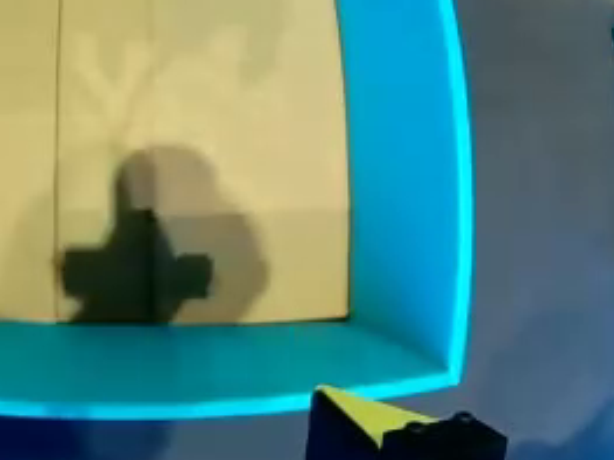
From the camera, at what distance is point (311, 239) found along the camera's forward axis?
1.193 feet

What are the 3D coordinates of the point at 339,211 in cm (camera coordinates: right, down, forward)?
(2.5, -1.4, 37.1)

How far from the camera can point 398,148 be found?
306 mm

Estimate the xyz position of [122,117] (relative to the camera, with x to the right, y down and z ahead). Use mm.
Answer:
(-123, -77, 313)

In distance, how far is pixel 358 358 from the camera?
27.7 cm

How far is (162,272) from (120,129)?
103mm

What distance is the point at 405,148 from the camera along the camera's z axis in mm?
297

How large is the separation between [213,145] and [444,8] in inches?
7.16

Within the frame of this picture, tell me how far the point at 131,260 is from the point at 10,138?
12.0 centimetres

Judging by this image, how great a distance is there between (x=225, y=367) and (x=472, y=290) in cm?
25.8

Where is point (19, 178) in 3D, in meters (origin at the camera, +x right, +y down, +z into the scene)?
(-0.190, -0.035, 0.290)

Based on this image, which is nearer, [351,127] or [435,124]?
[435,124]

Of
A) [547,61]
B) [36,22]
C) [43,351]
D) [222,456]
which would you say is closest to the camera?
[43,351]

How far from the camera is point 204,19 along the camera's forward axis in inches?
12.97

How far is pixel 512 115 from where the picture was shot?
0.437m

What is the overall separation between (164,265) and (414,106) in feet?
0.635

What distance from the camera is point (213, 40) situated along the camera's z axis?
1.091 feet

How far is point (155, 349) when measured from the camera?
0.278 meters

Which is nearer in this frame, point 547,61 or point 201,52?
point 201,52

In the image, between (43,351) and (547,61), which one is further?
(547,61)

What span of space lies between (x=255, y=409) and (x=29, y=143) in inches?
9.03

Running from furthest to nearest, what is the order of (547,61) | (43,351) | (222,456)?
(547,61) → (222,456) → (43,351)

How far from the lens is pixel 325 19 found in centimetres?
36.2
